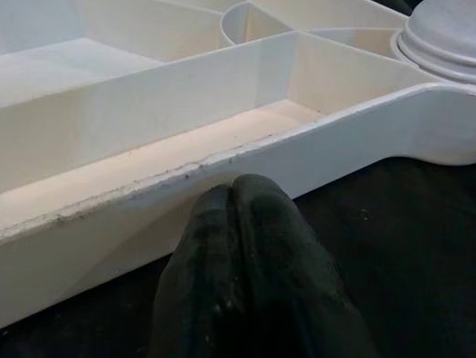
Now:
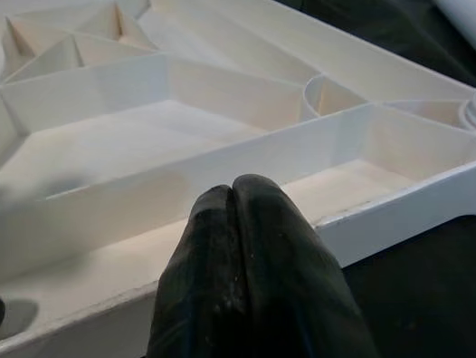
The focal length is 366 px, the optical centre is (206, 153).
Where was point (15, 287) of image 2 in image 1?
out of view
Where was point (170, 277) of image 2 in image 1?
on the gripper
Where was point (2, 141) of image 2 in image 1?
out of view
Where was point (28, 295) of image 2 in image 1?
out of view
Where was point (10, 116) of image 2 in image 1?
out of view
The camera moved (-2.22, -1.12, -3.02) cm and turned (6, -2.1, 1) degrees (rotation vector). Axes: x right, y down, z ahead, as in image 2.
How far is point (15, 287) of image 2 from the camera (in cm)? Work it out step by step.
In image 1: out of view, so can't triangulate
Estimated depth ≈ 13.2 cm
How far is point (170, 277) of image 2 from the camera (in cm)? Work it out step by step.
In image 1: it moves with the camera, so can't triangulate
Estimated depth ≈ 6.4 cm
